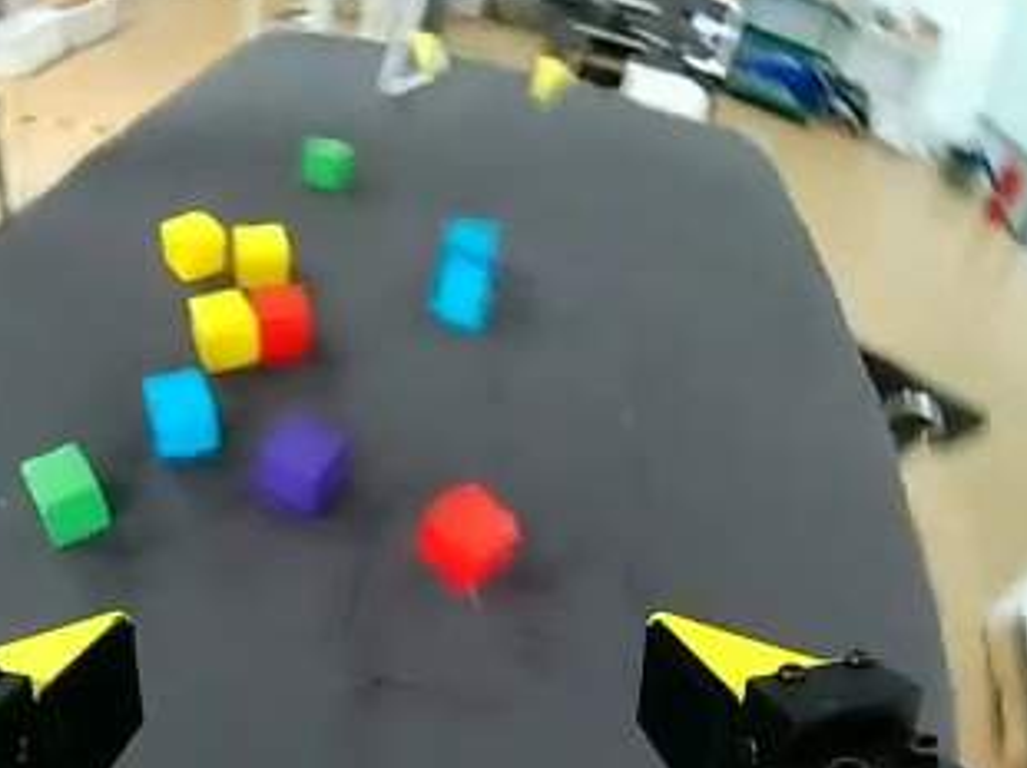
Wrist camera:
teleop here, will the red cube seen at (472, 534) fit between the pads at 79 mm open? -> Yes.
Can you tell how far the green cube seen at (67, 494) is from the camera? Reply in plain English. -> The depth is 272 mm.
